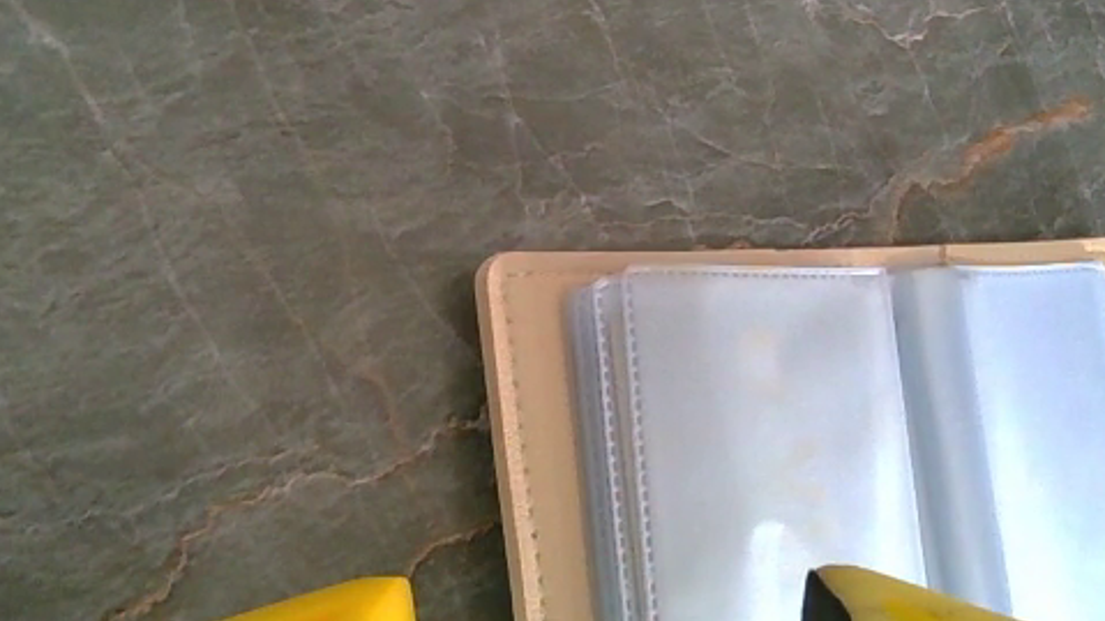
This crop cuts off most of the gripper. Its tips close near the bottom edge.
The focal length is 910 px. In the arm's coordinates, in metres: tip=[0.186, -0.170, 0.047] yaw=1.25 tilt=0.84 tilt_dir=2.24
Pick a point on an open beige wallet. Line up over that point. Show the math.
Open beige wallet: pixel (861, 419)
Going straight down, the gripper lands at: (463, 585)
Error right in the image ~ 0.066 m
Error up in the image ~ 0.024 m
Image right, in the arm's axes = (cos(yaw), sin(yaw)) = (cos(1.25), sin(1.25)) = (0.315, 0.949)
Image up, in the arm's axes = (-sin(yaw), cos(yaw)) = (-0.949, 0.315)
Move = error right * image right + error up * image up = 0.066 * (0.315, 0.949) + 0.024 * (-0.949, 0.315) = (-0.002, 0.070) m
New position = tip + move = (0.186, -0.170) + (-0.002, 0.070) = (0.184, -0.100) m
Distance to move = sqrt((-0.002)**2 + 0.070**2) = 0.070 m
Lined up already (within 0.02 m)? 0.070 >= 0.02, so no
